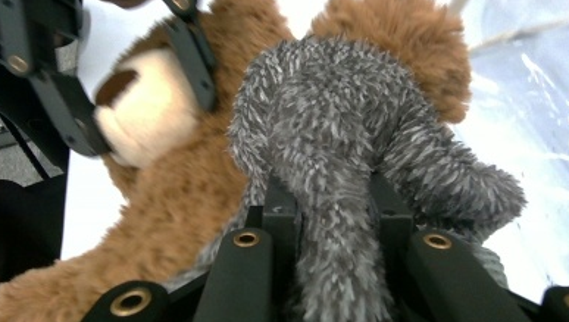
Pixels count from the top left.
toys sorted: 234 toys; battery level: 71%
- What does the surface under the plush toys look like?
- It is a white or pale surface, with what looks like shiny clear plastic on the right.
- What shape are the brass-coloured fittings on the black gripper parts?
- They are round, like small rings.
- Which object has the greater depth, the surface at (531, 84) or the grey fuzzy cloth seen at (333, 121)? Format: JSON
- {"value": "surface at (531, 84)"}
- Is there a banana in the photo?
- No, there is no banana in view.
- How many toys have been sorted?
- 234 toys have been sorted.
